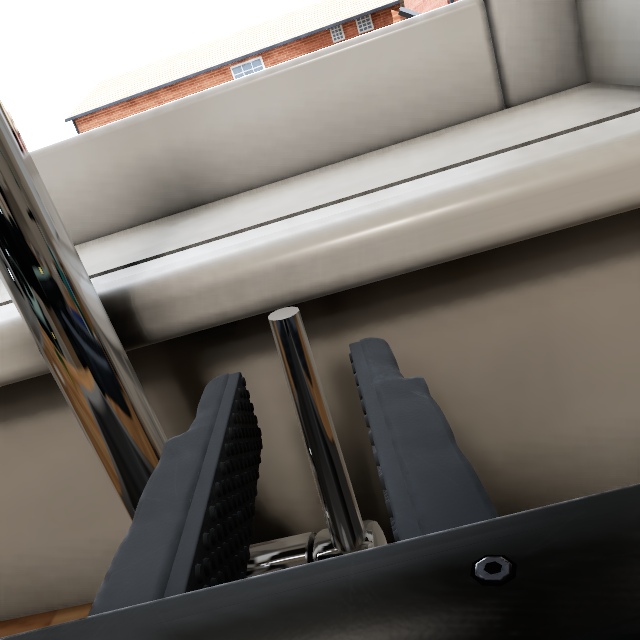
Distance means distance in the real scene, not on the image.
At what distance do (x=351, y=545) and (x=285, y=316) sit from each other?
0.087m

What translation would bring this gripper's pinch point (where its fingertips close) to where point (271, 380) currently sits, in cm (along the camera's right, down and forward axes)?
(-1.7, 0.5, 9.1)

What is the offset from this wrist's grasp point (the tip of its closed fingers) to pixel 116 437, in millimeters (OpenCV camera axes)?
(-60, 15, 10)

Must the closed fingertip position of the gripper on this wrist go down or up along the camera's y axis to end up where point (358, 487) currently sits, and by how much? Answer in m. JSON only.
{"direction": "down", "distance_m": 0.059}

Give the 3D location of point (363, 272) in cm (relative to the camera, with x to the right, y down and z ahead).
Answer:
(1.5, -1.6, 20.7)

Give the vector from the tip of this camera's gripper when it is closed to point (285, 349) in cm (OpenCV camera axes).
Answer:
(-0.6, -1.3, 0.2)

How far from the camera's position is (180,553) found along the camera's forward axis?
0.101 m

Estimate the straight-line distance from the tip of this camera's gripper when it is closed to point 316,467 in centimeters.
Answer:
3.2

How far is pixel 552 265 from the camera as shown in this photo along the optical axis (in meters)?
0.248

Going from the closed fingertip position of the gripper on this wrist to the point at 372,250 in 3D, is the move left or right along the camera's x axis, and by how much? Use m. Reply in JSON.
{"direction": "right", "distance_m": 0.022}

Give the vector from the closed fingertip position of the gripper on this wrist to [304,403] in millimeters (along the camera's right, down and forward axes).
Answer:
(0, 4, 8)

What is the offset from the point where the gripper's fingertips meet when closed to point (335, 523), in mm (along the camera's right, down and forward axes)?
(10, 48, 25)

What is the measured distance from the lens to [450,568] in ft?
0.217

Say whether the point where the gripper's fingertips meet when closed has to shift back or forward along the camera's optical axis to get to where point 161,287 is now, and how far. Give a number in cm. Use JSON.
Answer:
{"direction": "forward", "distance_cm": 3.0}

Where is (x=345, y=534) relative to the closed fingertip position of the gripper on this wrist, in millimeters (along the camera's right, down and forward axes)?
(13, 52, 26)

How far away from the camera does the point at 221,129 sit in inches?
13.04

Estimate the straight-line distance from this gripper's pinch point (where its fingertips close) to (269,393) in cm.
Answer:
9.7

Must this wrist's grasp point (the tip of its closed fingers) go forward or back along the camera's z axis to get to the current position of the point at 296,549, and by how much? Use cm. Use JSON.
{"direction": "forward", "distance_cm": 3.7}
